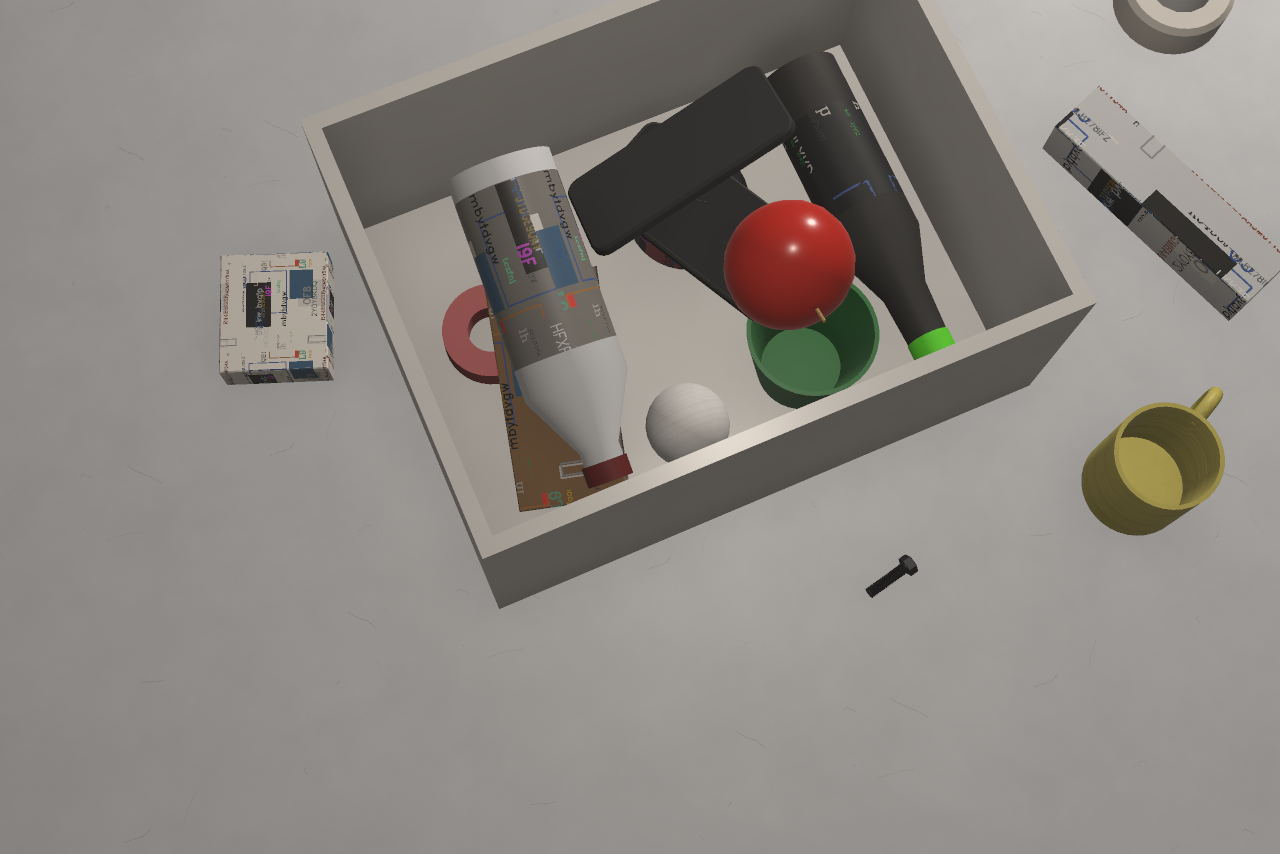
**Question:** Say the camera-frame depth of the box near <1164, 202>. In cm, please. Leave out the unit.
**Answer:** 120.1

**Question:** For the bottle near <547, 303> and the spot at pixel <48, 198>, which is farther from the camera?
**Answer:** spot at pixel <48, 198>

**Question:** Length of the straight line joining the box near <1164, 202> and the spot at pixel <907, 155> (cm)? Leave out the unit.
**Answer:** 18.1

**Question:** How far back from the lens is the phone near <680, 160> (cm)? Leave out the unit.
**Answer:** 109.9

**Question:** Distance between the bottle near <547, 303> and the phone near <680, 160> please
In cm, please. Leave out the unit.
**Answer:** 13.8

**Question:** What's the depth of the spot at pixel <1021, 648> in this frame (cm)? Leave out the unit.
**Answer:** 115.2

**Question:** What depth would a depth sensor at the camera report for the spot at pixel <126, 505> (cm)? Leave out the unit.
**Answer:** 116.5

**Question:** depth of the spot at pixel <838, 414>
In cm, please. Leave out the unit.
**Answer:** 102.7

